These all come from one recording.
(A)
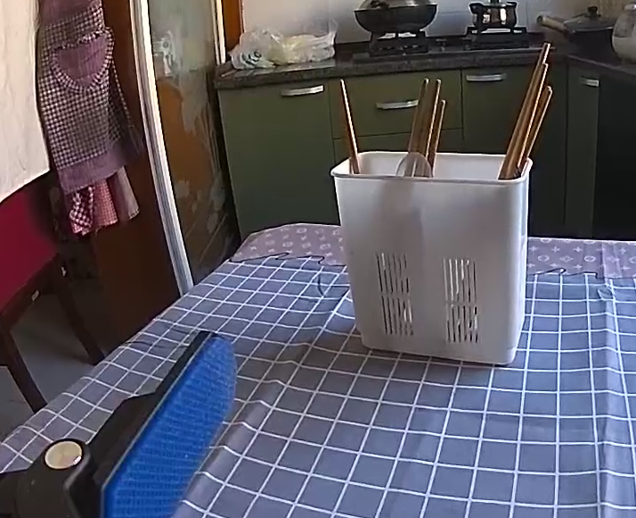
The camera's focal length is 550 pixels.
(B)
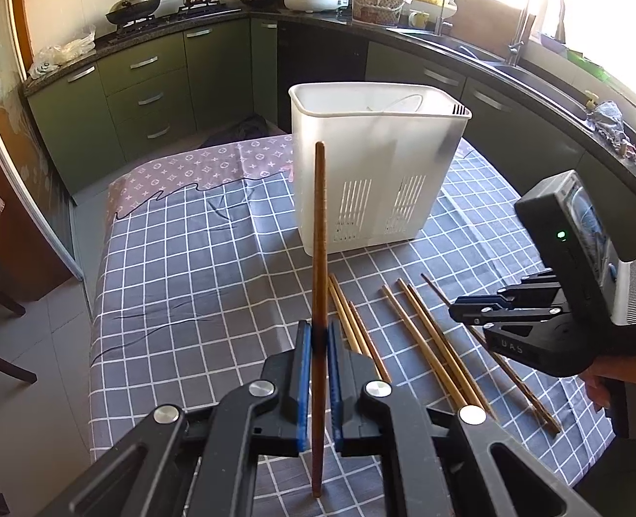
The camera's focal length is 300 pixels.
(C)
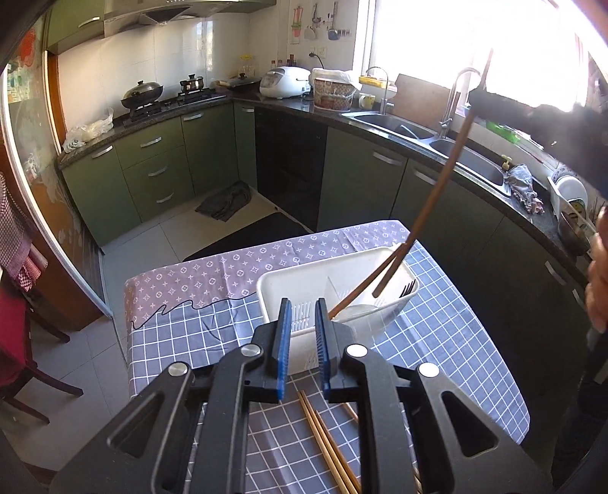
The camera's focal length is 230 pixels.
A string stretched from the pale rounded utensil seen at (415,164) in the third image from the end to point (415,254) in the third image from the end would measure 0.067 meters.
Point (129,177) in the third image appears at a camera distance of 1.177 meters.
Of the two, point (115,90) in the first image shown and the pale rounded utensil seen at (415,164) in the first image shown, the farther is point (115,90) in the first image shown.
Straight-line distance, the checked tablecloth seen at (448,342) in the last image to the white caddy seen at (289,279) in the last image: 0.304 meters.
